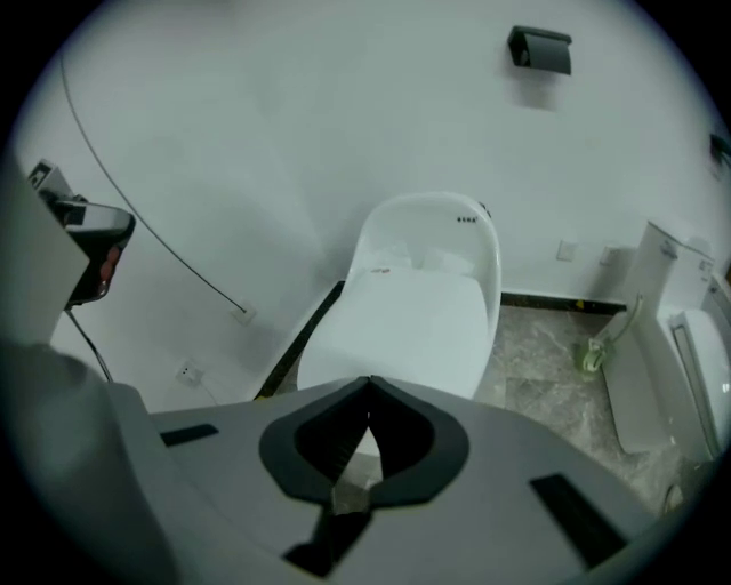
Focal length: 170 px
Question: how far is the lid @ [411, 325] from the point at [315, 309] in real life
Tell me briefly.
Answer: Straight line: 83.0 cm.

Question: What's the camera depth reading for the lid @ [411, 325]? Tell me briefly.
Answer: The depth is 34.4 cm.

Question: Straight-line distance, the point at [207, 293] to the point at [270, 375]? Tell me briefly.
Answer: approx 49.1 cm

Question: What's the distance to the point at [401, 168] from the camera position? Tell me briefly.
Answer: Around 57.4 cm.

Question: how far away is the point at [401, 168] from the point at [303, 275]
Tell me briefly.
Answer: Roughly 72.9 cm.

Question: Who's farther from the camera here, the point at [380, 326] or the point at [315, 309]? Tell me briefly.
Answer: The point at [315, 309] is further.

Question: What depth does the camera see the point at [207, 293] at? Tell me briefly.
Answer: 51.5 cm or so.

